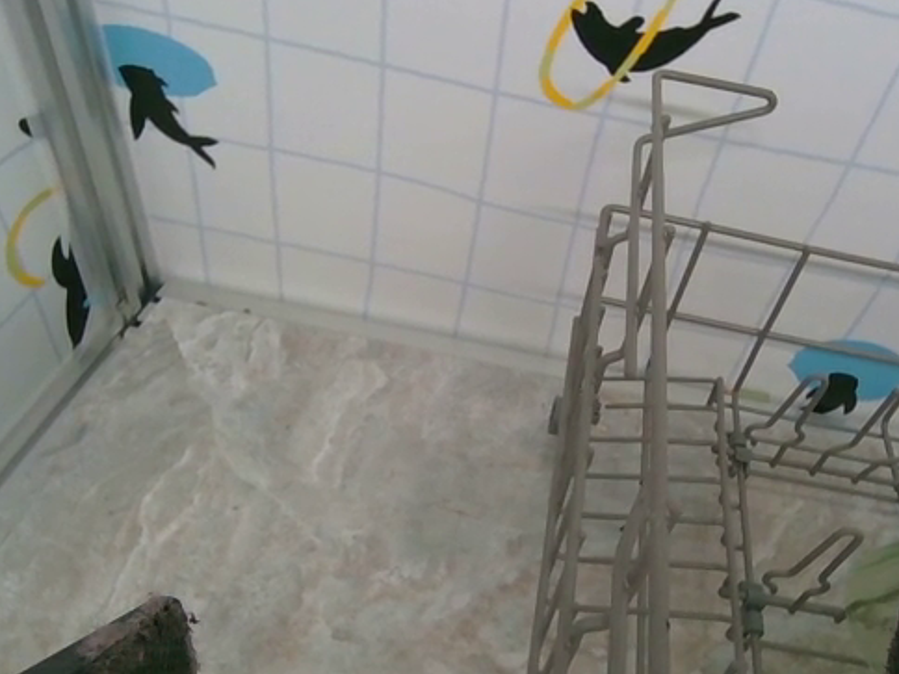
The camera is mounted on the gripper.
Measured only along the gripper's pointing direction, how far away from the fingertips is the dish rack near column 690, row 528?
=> 30.1 cm
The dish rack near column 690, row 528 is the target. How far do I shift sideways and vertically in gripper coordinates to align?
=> 9.8 cm right, then 22.2 cm down
